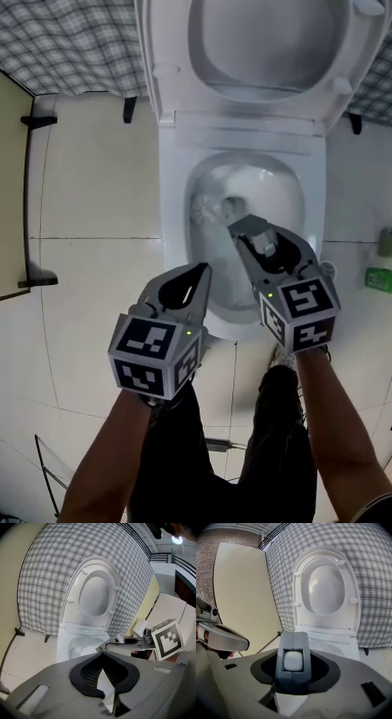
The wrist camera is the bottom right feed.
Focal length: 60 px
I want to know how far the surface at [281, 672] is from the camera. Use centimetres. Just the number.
6.3
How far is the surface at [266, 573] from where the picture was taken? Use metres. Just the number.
0.810
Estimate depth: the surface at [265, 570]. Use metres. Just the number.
0.771
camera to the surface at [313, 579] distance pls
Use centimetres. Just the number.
30.4
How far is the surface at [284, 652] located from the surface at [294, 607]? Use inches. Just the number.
13.0
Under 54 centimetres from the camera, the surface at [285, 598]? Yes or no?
No.
